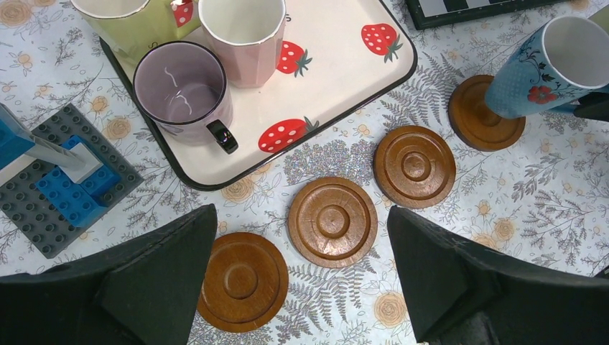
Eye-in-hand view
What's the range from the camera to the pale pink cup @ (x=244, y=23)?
35 cm, roughly.
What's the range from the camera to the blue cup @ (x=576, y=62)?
33 cm, roughly.
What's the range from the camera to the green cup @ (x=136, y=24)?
29 cm, roughly.
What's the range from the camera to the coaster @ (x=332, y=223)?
38 cm, roughly.
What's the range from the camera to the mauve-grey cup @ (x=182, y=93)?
38 cm, roughly.
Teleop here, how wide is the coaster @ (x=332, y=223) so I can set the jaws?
It's about 11 cm across.
